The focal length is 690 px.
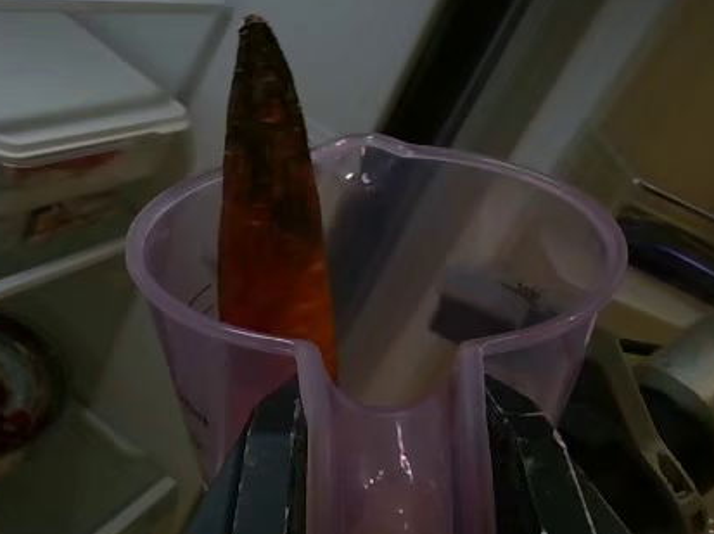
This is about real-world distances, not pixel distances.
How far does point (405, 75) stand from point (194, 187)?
319 mm

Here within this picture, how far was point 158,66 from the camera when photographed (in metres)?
0.511

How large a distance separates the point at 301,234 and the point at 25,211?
0.374 m

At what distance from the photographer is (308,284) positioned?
122 millimetres

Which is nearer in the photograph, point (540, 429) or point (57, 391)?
point (540, 429)

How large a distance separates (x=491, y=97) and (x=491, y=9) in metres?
0.049

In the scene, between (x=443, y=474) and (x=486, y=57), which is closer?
(x=443, y=474)

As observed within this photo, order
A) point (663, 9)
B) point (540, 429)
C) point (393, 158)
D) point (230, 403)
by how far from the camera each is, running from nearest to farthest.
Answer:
point (540, 429) < point (230, 403) < point (393, 158) < point (663, 9)

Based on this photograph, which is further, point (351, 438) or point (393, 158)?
point (393, 158)

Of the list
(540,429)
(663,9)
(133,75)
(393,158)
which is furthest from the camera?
(133,75)

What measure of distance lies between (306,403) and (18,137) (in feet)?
1.233

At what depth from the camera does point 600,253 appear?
5.18 inches

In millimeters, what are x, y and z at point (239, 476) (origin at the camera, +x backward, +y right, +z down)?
(-74, -13, 23)

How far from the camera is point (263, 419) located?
0.265 ft

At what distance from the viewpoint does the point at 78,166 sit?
1.468 feet

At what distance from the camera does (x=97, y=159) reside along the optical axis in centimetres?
46.0

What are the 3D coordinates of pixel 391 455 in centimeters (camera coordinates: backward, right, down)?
(-8.8, 0.4, 2.4)

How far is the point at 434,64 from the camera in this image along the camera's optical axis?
1.424 feet

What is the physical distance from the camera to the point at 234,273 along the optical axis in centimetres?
12.2

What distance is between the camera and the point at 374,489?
0.086 meters

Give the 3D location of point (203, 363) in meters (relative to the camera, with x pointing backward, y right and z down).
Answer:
(-0.109, -0.024, 0.015)

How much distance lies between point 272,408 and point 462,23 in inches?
14.95

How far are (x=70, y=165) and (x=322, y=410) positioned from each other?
40.6 cm
